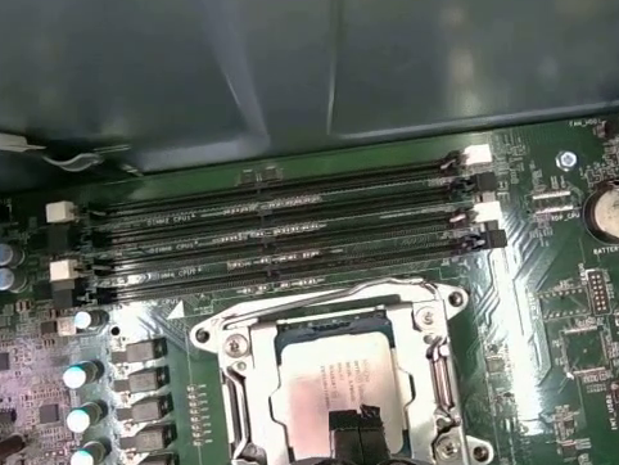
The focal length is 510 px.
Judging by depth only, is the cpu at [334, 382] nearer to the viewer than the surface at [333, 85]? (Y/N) N
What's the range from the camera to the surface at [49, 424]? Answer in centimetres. 18.6 cm
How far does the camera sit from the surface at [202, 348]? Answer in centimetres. 18.7 cm
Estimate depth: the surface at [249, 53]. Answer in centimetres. 11.9 cm
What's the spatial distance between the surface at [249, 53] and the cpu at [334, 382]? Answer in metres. 0.113 m
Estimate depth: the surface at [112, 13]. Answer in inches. 3.9 in
